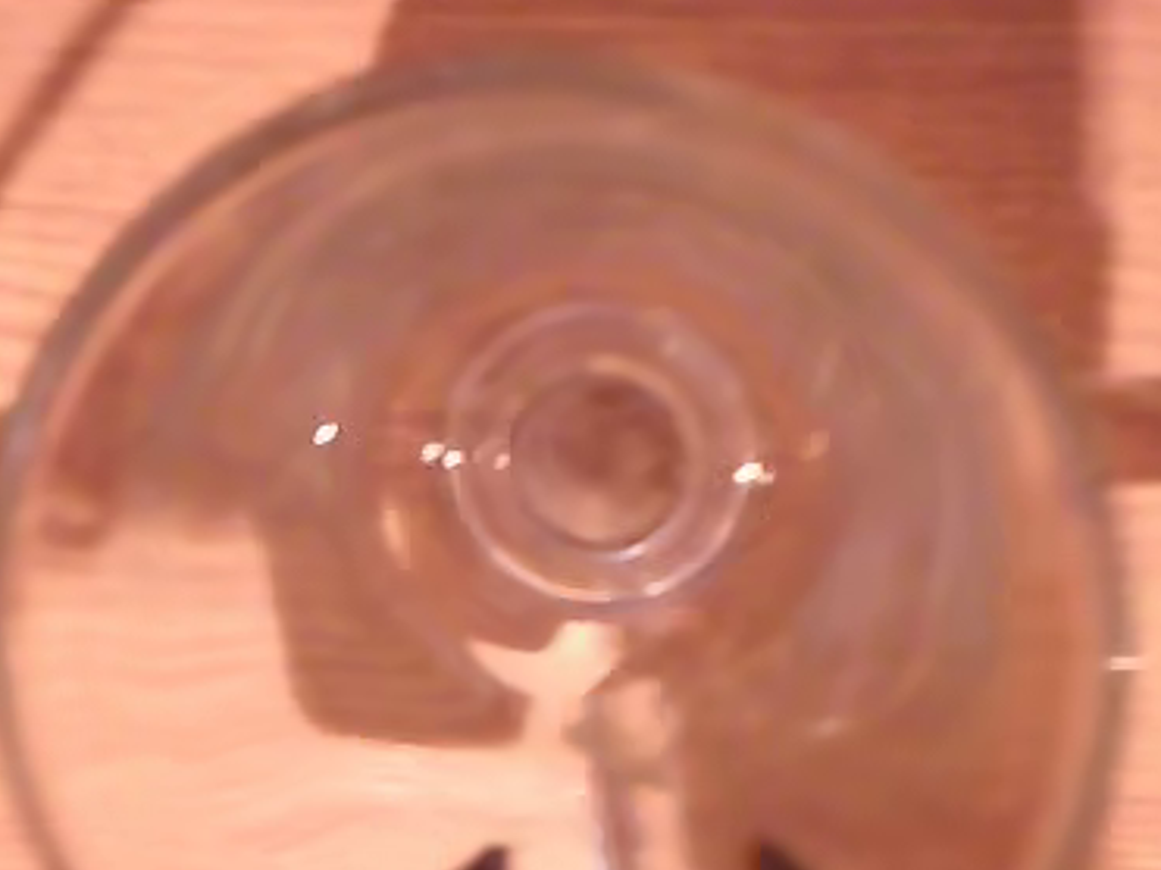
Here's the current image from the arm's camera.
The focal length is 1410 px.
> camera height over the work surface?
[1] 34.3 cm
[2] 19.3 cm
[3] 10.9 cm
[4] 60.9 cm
[2]
